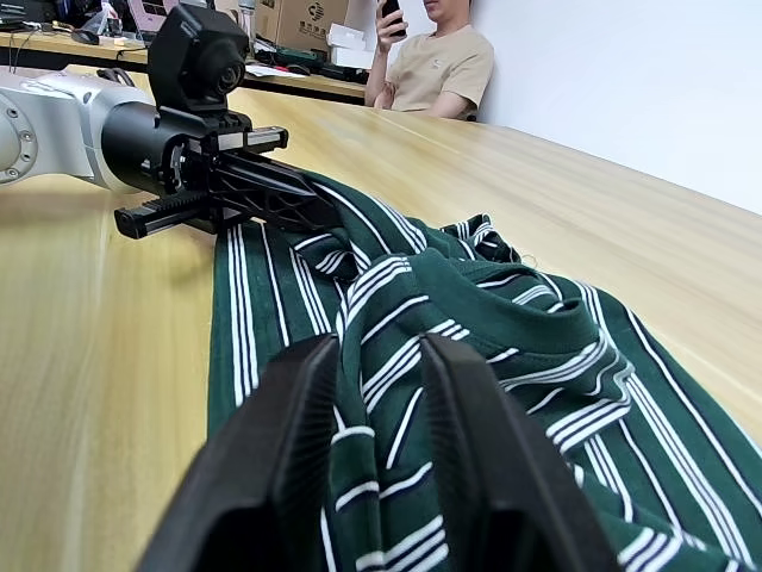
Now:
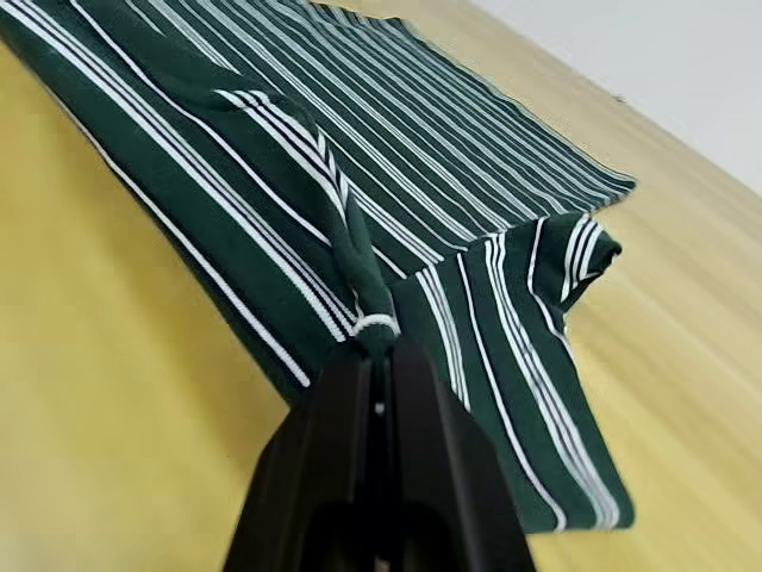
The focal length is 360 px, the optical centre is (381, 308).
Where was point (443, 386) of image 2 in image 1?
on the gripper
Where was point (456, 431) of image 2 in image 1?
on the gripper
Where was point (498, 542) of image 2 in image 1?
on the gripper
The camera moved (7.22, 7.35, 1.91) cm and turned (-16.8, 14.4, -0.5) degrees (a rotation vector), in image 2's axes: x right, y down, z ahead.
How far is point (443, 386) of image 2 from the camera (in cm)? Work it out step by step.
Match in image 1: it moves with the camera, so can't triangulate
Depth by eye ≈ 7.4 cm
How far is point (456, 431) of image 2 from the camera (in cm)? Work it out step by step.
Match in image 1: it moves with the camera, so can't triangulate
Depth by eye ≈ 6.5 cm
